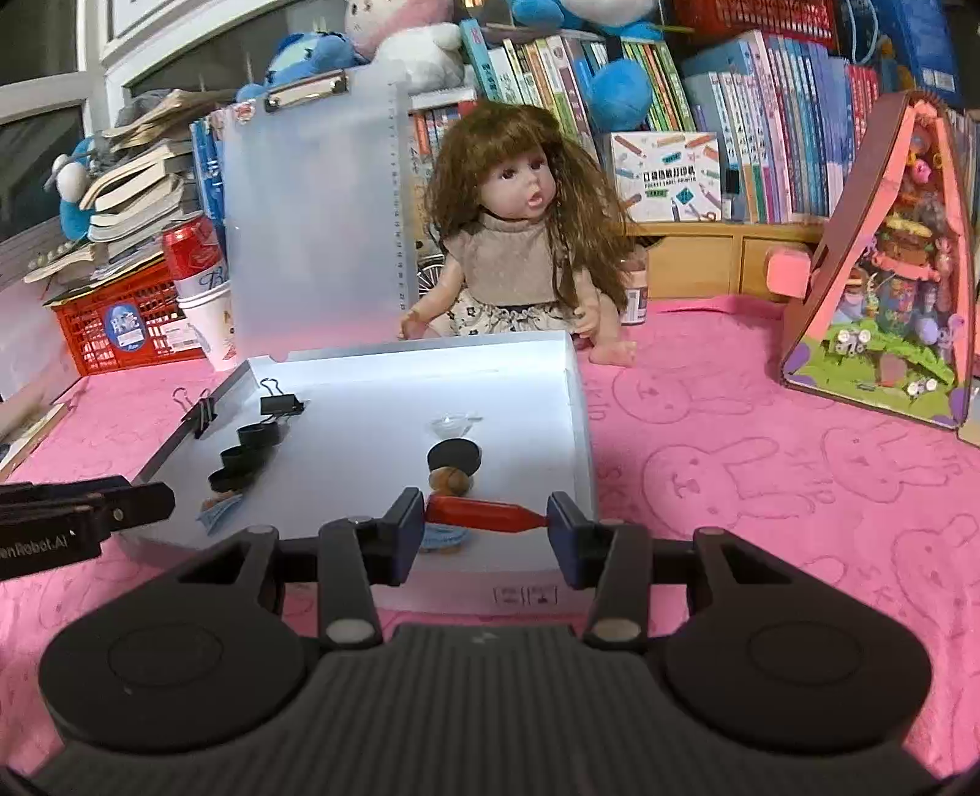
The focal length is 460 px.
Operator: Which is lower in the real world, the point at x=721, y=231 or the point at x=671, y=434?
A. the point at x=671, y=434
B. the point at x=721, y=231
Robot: A.
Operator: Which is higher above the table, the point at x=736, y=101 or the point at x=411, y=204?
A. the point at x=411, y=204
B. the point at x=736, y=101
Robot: B.
